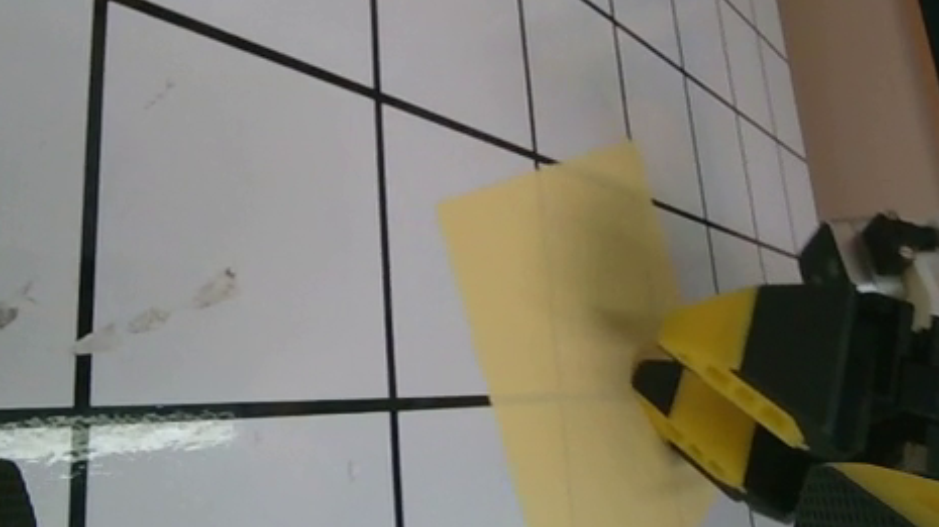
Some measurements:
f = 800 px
fingertips → the sheet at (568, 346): 245 mm
